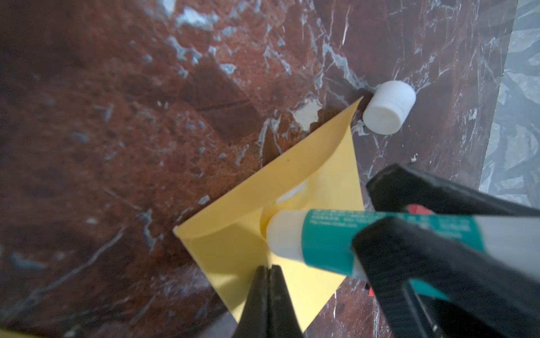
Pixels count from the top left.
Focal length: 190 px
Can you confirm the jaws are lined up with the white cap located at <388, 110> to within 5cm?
No.
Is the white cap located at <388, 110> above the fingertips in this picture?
Yes.
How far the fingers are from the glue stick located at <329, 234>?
4.3cm.
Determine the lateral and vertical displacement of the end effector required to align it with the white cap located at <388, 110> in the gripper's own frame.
Right 7.2cm, up 6.6cm.
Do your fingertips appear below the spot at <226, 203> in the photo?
Yes.
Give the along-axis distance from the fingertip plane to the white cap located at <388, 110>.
5.3cm.
